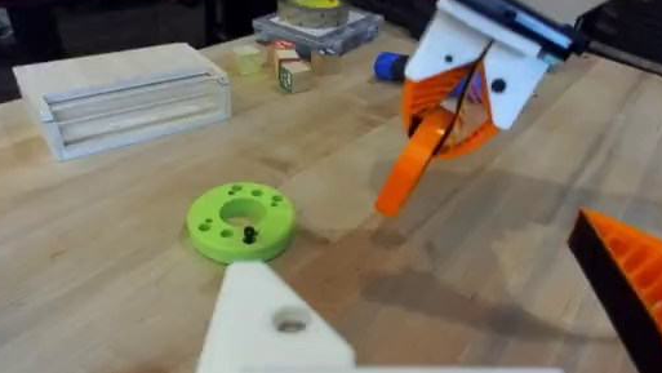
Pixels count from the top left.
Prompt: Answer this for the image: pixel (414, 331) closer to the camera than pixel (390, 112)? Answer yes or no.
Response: yes

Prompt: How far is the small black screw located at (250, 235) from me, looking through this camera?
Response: 366 mm

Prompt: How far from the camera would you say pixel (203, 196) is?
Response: 409 mm

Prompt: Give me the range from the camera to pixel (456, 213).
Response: 452 mm

